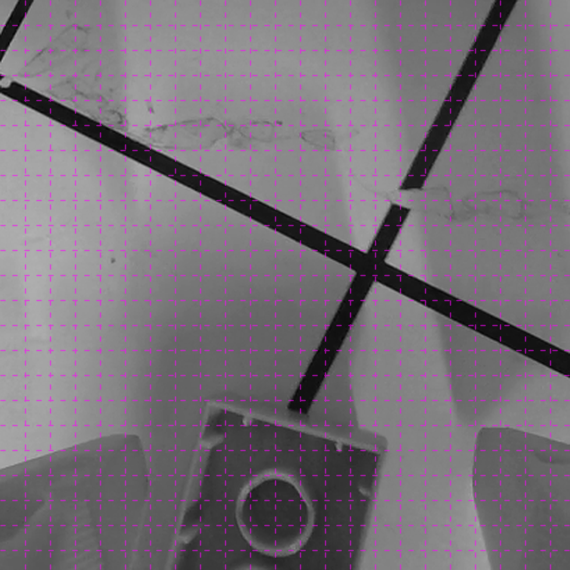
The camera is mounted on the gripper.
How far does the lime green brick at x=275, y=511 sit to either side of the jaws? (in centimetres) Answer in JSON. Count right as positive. {"right_cm": -0.6}
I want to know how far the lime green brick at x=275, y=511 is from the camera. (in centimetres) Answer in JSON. {"result_cm": 10.0}
